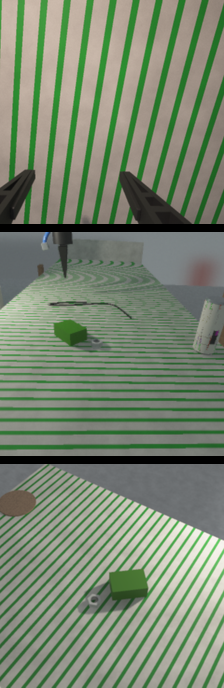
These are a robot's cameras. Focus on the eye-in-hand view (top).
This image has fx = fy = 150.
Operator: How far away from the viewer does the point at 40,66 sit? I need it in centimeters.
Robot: 15.1 cm or so.
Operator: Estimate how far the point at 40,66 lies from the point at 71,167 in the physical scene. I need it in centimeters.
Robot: Close to 12.6 cm.
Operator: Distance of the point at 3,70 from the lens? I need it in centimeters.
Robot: That's 14.4 cm.
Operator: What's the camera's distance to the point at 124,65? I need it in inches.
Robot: The camera is 6.6 in from the point at 124,65.
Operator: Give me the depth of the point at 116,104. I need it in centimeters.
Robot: Maybe 17.4 cm.
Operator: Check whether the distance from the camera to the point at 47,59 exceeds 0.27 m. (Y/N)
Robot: N.
